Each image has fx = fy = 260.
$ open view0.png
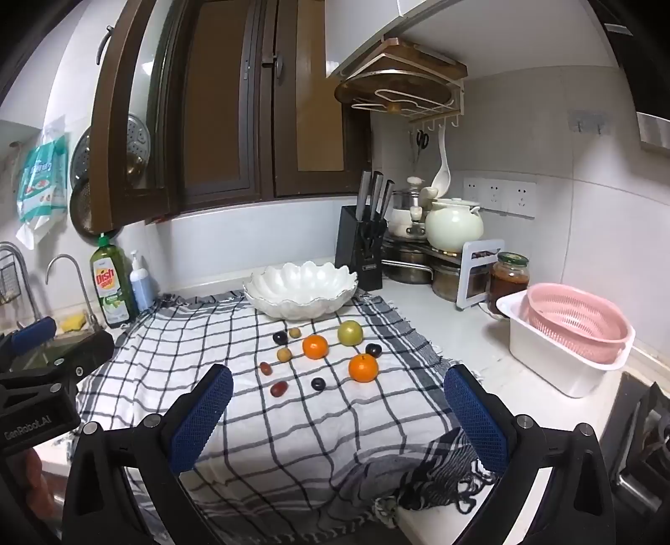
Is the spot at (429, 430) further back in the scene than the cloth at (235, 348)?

no

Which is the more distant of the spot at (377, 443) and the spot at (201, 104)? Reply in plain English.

The spot at (201, 104), it's more distant.

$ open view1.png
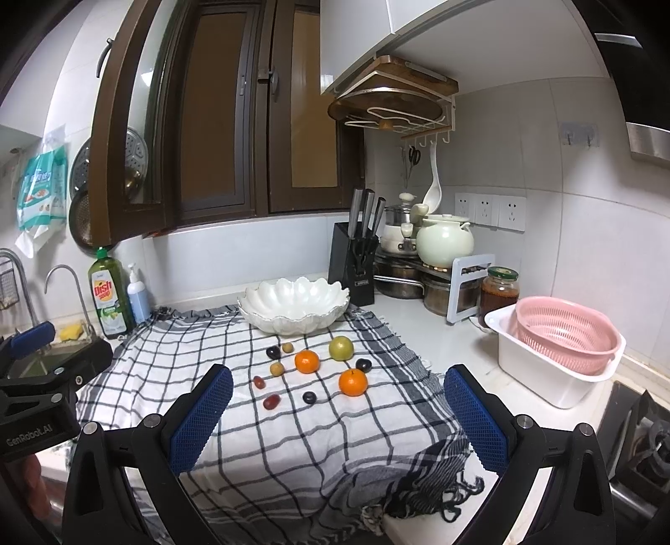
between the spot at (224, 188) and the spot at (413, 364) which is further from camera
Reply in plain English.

It would be the spot at (224, 188).

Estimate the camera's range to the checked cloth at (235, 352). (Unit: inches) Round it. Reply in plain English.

It's about 20 inches away.

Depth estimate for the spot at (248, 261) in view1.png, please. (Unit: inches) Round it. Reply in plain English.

The camera is 30 inches from the spot at (248, 261) in view1.png.

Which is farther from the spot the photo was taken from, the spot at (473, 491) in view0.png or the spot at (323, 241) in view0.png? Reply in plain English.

That's the spot at (323, 241) in view0.png.

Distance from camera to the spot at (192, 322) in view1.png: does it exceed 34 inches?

no

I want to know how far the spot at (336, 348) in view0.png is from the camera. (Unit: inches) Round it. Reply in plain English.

19 inches or so.

